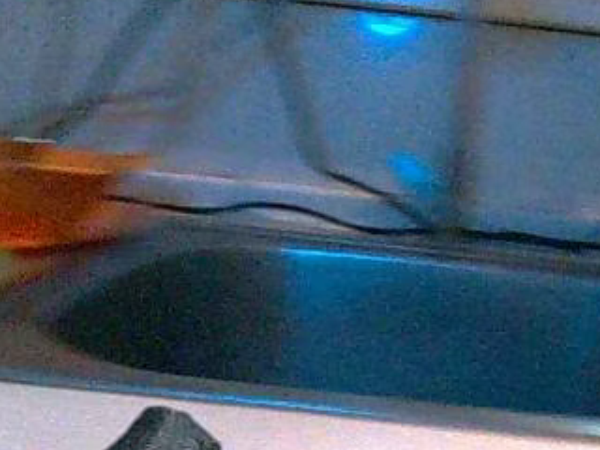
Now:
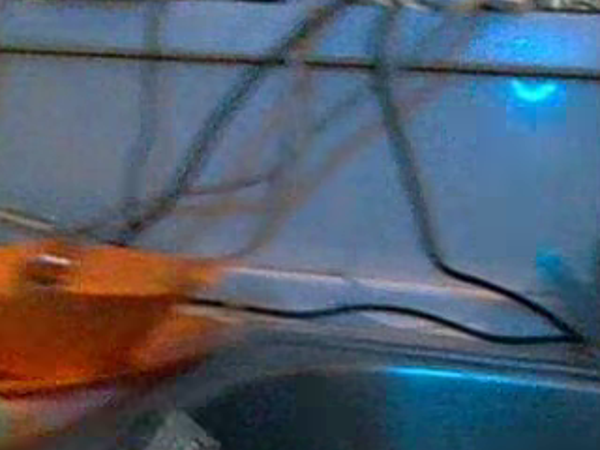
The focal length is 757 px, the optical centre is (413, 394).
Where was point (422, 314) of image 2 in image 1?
[305, 209]
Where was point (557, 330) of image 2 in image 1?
[413, 224]
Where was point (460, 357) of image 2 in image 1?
[337, 241]
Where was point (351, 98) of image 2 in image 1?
[243, 23]
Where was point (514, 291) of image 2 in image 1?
[380, 191]
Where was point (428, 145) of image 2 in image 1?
[308, 67]
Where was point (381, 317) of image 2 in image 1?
[271, 213]
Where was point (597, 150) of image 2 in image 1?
[442, 77]
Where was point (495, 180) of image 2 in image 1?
[363, 98]
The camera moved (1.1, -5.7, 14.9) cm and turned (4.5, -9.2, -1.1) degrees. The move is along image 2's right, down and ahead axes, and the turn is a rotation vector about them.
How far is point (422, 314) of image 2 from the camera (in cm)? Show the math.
Match in image 1: (305, 209)
Lens distortion: small
Corrected for the turn = (305, 209) rotated by (-4.5, 9.2, 1.1) degrees = (431, 272)
Shift in y = 272 - 314 = -42 px
Pixels from centre = 272 - 394 = -122 px
Depth = (focal length * move down - pixels from centre * move ahead) / shift = (757 * (-5.7) - (-122) * 14.9) / (-42) = (-4314.9 - (-1817.8)) / (-42) = -2497.1 / (-42) = 59.5 cm
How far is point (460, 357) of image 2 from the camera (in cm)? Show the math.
Match in image 1: (337, 241)
Lens distortion: small
Corrected for the turn = (337, 241) rotated by (-4.5, 9.2, 1.1) degrees = (461, 302)
Shift in y = 302 - 357 = -55 px
Pixels from centre = 302 - 394 = -92 px
Depth = (focal length * move down - pixels from centre * move ahead) / shift = (757 * (-5.7) - (-92) * 14.9) / (-55) = (-4314.9 - (-1370.8)) / (-55) = -2944.1 / (-55) = 53.5 cm
